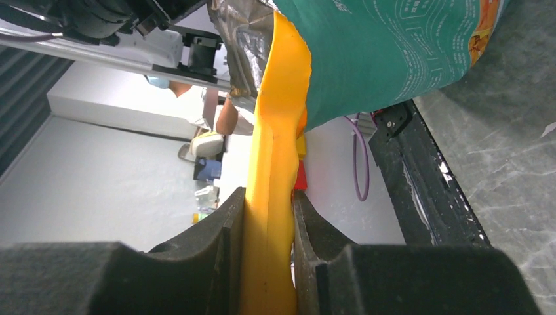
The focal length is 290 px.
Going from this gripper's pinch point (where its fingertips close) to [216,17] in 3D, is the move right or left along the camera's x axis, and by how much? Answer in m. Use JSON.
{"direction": "left", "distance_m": 0.041}

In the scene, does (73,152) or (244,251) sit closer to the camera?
(244,251)

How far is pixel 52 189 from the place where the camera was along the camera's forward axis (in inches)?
110.67

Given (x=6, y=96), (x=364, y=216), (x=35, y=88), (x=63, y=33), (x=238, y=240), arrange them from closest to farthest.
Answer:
(x=238, y=240), (x=63, y=33), (x=364, y=216), (x=6, y=96), (x=35, y=88)

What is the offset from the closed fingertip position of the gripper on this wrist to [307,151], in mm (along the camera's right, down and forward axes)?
(85, -33, 787)

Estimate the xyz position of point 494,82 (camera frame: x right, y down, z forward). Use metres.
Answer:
(0.255, -0.089, 0.341)

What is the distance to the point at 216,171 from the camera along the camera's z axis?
10.407ft

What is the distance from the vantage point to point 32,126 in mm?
3025

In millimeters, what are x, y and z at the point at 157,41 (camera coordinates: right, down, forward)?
(-202, -184, 455)

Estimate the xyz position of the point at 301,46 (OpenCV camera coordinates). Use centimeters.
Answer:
(0.9, -5.4, 14.0)

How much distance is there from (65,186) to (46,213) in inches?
12.19

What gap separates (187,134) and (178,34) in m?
3.169

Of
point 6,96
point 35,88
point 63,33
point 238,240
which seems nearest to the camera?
point 238,240

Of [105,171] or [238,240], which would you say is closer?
[238,240]

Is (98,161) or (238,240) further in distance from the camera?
(98,161)

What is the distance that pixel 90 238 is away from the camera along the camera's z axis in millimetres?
2654

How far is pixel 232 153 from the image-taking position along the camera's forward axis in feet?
10.460

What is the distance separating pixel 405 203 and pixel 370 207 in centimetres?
9.8

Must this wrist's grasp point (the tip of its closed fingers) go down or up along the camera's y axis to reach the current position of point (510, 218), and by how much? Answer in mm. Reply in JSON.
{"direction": "down", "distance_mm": 47}

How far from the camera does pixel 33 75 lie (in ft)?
9.678

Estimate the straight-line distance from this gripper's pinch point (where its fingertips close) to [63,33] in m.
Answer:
0.292

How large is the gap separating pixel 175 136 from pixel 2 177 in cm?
166.5

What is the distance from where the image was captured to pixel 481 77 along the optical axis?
1.172ft

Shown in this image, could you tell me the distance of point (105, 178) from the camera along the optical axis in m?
3.029

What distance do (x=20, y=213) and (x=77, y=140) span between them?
35.80 inches

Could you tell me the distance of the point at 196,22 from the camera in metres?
0.505

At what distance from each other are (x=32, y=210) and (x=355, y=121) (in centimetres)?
328.8
